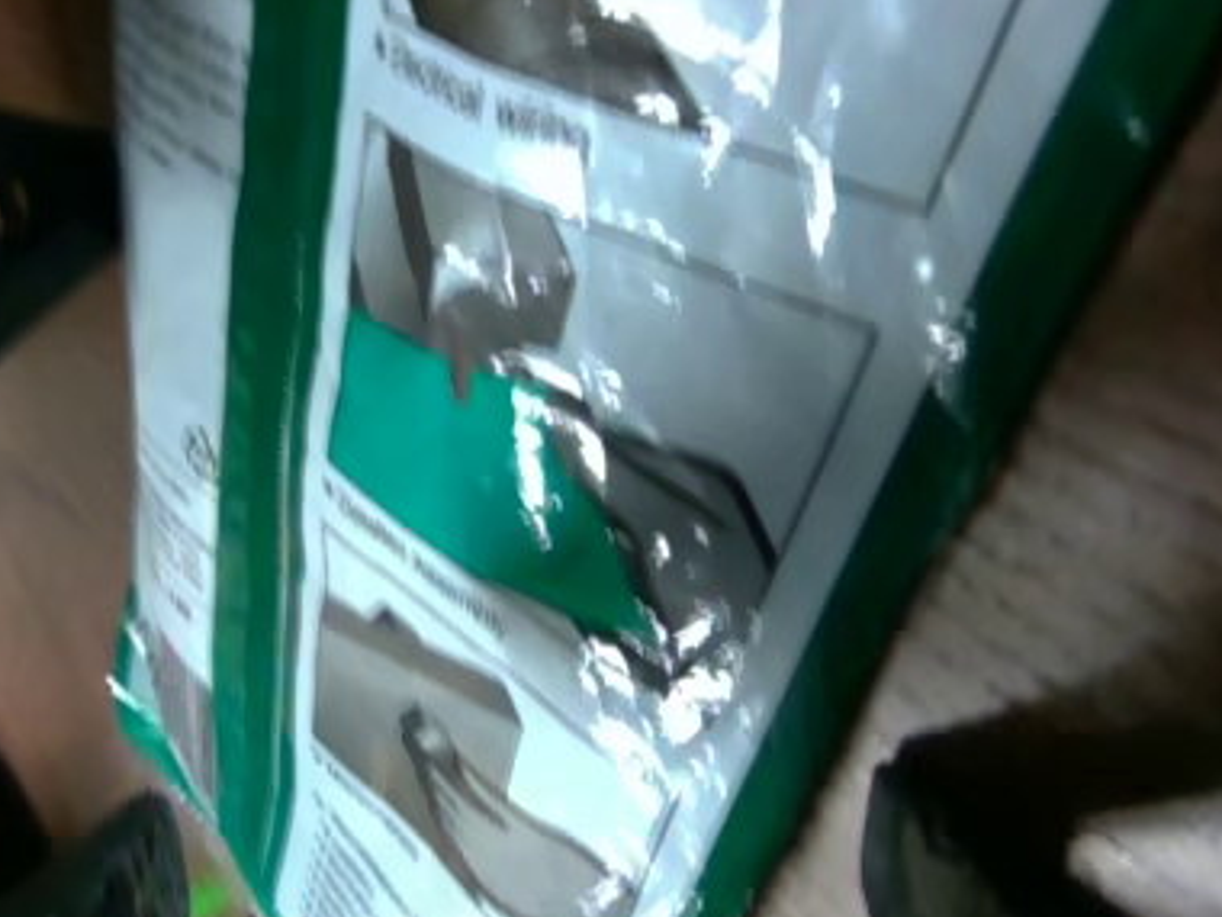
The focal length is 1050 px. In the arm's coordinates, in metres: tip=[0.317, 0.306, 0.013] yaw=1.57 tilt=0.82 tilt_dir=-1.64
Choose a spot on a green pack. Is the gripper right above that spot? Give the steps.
Green pack: at (638, 194)
Where the gripper would land: (610, 797)
Gap right in the image ≈ 0.001 m
Gap up in the image ≈ 0.058 m
Image right, in the arm's axes = (cos(yaw), sin(yaw)) = (cos(1.57), sin(1.57)) = (0.001, 1.000)
Image up, in the arm's axes = (-sin(yaw), cos(yaw)) = (-1.000, 0.001)
Move = gap right × image right + gap up × image up = 0.001 × (0.001, 1.000) + 0.058 × (-1.000, 0.001) = (-0.058, 0.001) m
New position = tip + move = (0.317, 0.306) + (-0.058, 0.001) = (0.259, 0.307) m
Distance to move = √((-0.058)² + 0.001²) = 0.058 m
Lined up (within 0.02 m)? 0.058 ≥ 0.02, so no
